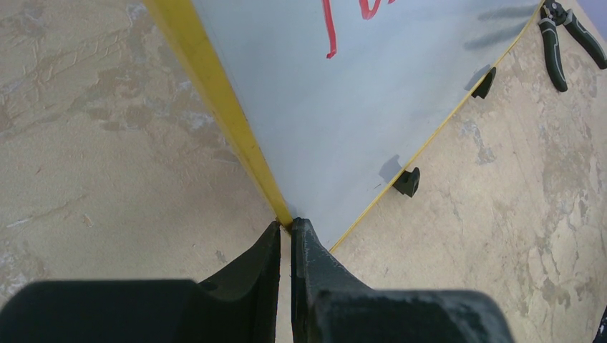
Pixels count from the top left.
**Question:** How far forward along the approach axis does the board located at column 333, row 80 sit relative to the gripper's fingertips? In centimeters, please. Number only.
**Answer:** 0.6

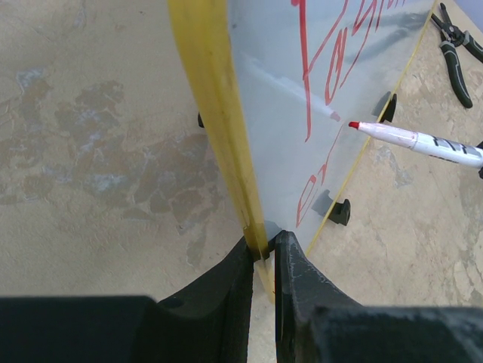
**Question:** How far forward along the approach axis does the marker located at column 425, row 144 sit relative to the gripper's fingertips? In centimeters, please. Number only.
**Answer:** 4.1

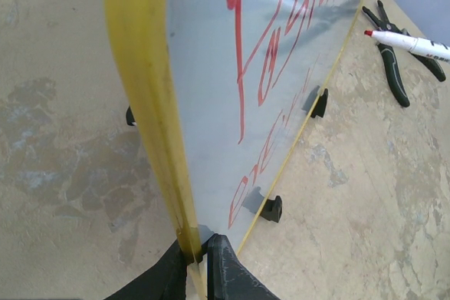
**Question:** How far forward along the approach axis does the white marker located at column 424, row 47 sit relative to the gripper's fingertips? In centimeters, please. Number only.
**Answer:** 13.4

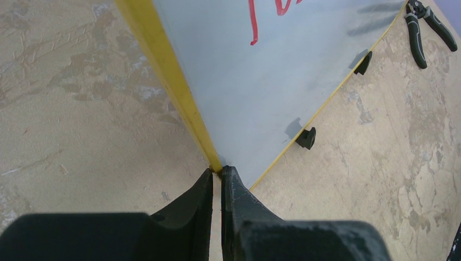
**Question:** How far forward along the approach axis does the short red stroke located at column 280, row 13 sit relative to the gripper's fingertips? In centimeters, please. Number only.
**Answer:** 1.7

